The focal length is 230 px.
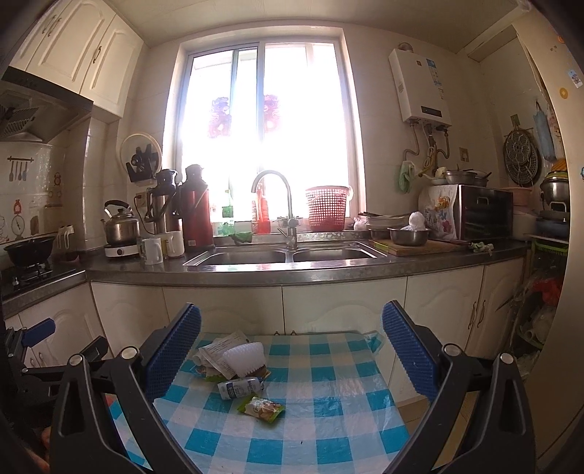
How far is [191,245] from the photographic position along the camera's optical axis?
3.196ft

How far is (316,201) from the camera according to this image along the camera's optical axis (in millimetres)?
1085

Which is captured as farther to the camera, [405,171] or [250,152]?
[250,152]

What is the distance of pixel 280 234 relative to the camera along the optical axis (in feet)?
3.827

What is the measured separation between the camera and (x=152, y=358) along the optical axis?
0.208 ft

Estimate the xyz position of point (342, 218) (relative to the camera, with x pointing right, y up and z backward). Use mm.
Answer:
(246, 117, -1115)

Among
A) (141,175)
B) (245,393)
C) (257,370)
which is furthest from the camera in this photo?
(141,175)

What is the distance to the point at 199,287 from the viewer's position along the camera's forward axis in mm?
647

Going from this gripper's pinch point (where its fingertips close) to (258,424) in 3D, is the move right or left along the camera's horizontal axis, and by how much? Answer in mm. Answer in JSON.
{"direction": "left", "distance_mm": 65}

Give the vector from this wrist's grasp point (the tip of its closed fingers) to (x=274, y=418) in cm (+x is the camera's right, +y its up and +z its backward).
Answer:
(-3.6, -28.5, -18.6)

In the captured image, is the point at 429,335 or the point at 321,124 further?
the point at 321,124

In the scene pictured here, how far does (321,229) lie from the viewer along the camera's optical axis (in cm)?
112.6

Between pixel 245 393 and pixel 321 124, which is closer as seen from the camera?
pixel 245 393

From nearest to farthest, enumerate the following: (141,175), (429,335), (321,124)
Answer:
1. (429,335)
2. (141,175)
3. (321,124)

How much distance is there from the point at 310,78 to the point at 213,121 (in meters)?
0.684

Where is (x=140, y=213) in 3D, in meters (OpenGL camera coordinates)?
(-0.908, 0.165, -1.104)

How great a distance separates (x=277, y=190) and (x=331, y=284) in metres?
0.727

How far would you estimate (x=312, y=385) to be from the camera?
0.424 m

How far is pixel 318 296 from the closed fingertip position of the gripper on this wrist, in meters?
0.550

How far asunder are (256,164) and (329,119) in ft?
1.714

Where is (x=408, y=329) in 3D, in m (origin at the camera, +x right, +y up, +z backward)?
(0.049, -0.038, -0.082)

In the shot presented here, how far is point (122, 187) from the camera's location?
3.431 feet

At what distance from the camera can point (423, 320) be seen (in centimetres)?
68.2

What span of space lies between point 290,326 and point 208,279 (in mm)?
289

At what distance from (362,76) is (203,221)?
4.040 ft

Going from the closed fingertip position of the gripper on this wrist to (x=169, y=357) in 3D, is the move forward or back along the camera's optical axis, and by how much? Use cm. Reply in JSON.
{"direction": "back", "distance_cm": 5.6}

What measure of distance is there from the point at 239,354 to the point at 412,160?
1.262 metres
